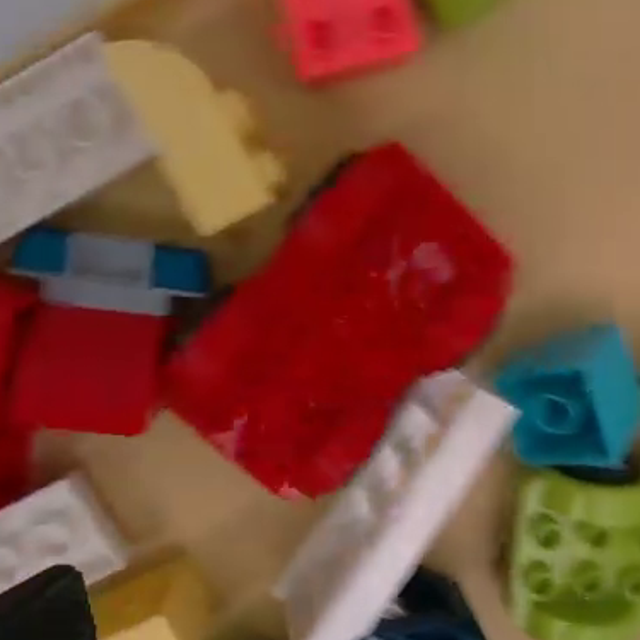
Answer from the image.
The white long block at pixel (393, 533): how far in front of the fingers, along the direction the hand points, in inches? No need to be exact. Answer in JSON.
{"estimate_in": 3}
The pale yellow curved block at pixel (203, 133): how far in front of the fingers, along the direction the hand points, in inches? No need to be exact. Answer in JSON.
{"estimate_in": 4}
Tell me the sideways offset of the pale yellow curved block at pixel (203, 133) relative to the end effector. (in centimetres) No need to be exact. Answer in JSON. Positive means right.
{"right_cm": -5}
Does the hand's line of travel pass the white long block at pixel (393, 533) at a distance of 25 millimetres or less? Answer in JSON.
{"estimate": false}
